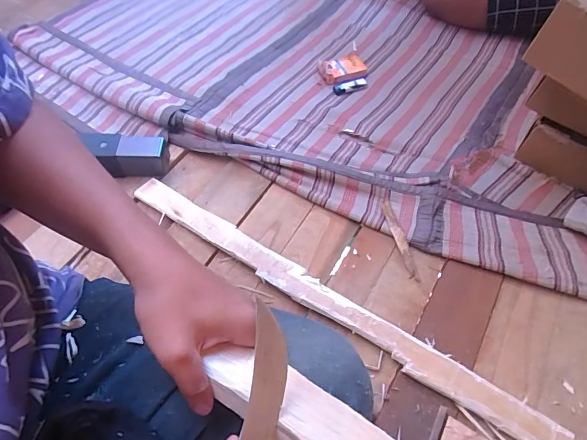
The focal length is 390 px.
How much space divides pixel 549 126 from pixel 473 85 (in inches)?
10.59

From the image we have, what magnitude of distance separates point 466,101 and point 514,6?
11.07 inches

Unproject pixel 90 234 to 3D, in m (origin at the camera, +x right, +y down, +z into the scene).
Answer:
(-0.153, 0.011, 0.290)

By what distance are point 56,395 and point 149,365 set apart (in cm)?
8.8

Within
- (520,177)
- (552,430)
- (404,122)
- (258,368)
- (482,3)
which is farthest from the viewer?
(482,3)

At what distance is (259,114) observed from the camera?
795mm

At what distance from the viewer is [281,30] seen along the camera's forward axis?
3.127 ft

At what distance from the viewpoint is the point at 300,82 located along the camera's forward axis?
33.77 inches

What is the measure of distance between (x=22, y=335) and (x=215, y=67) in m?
0.731

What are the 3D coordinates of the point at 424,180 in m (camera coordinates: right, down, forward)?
(0.231, -0.069, 0.701)

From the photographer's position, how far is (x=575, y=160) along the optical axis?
69.4 cm

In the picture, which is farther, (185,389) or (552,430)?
(552,430)

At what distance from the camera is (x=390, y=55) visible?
3.093ft

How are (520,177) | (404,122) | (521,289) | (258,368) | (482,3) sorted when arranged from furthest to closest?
(482,3) → (404,122) → (520,177) → (521,289) → (258,368)

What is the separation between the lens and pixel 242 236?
62.5 cm

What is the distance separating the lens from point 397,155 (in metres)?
0.763

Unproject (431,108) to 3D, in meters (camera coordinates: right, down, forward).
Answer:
(0.294, -0.238, 0.849)

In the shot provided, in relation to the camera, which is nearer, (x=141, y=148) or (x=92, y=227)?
(x=92, y=227)

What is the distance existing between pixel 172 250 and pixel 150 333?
0.201 feet

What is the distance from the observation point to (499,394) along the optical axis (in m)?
0.513

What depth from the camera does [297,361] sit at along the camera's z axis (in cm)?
31.8

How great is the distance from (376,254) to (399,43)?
0.603 meters

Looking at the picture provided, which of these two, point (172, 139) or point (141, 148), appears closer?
point (141, 148)
